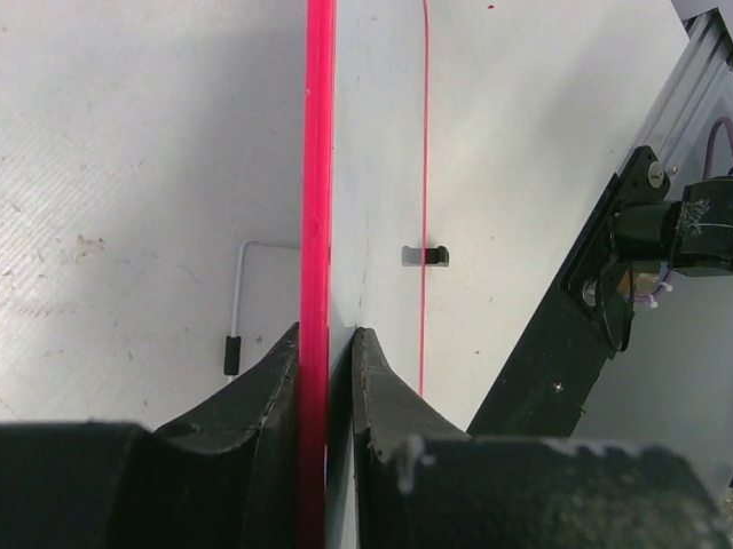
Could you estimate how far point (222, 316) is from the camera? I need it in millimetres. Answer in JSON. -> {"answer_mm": 341}
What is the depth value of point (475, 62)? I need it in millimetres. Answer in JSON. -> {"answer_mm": 436}
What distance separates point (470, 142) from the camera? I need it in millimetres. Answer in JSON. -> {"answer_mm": 439}
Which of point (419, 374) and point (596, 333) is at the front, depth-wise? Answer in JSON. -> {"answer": "point (419, 374)"}
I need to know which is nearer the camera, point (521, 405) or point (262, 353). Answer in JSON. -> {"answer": "point (262, 353)"}
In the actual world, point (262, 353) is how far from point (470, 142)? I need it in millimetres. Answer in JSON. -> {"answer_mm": 254}
